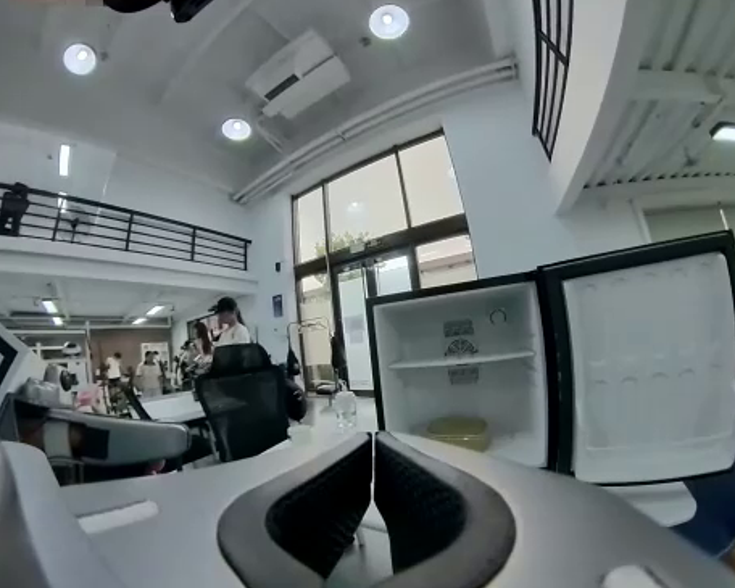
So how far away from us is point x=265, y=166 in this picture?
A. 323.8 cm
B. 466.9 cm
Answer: B.
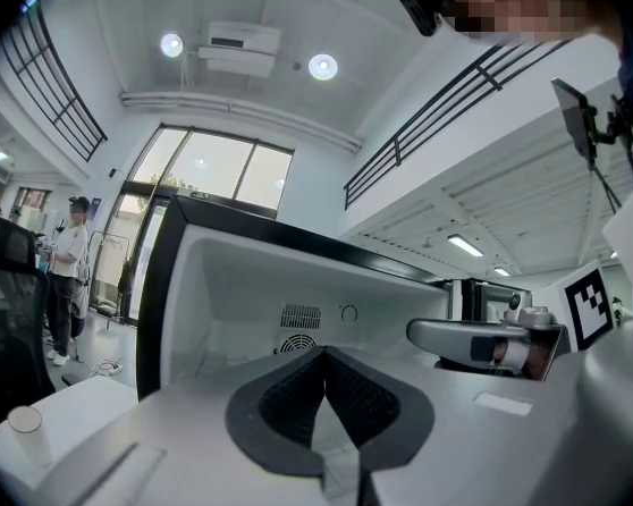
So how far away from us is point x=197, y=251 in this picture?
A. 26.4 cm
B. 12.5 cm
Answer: B.
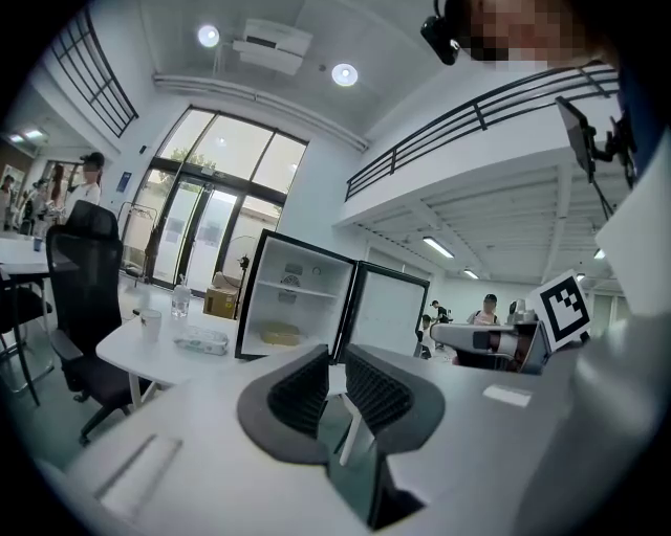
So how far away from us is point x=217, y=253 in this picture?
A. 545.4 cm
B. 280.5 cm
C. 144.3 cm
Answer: B.
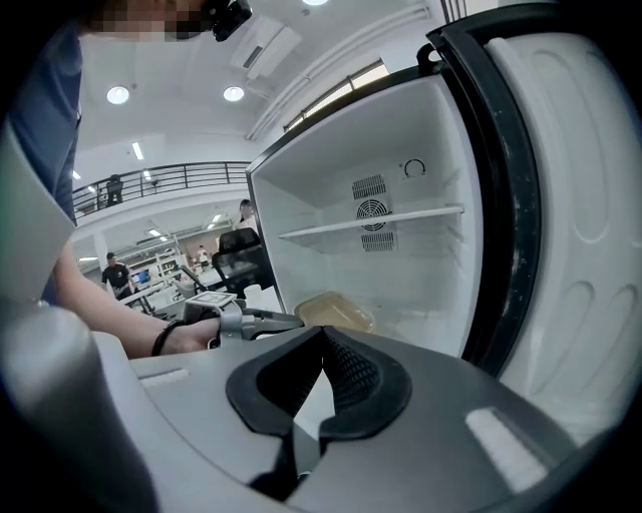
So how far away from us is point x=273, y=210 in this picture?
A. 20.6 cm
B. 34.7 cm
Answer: B.
